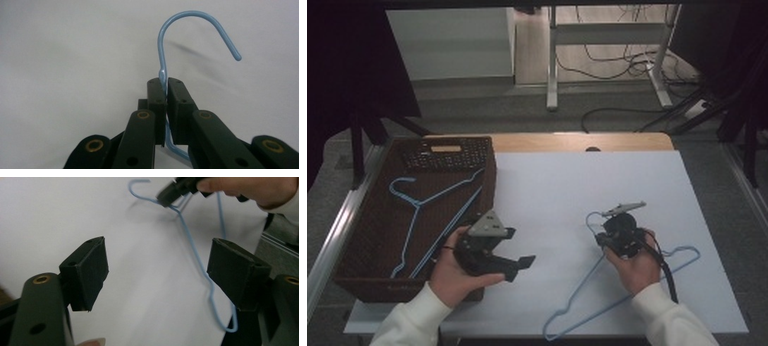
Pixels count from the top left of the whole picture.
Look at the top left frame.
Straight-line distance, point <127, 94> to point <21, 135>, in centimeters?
10.4
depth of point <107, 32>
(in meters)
0.164
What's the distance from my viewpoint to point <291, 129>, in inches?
4.7
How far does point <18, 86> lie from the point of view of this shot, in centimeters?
15.4
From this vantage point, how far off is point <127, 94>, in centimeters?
14.1
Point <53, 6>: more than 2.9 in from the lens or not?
yes
